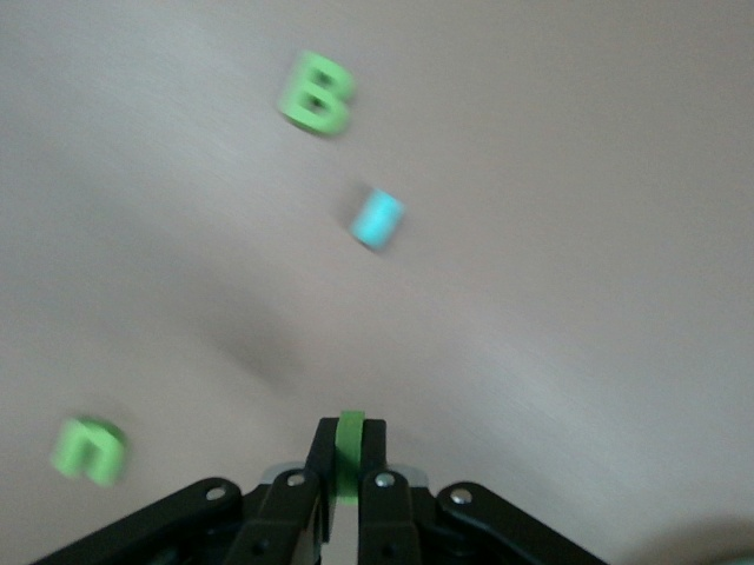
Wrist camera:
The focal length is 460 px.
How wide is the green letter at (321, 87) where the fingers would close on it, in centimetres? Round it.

The breadth of the green letter at (321, 87) is about 3 centimetres.

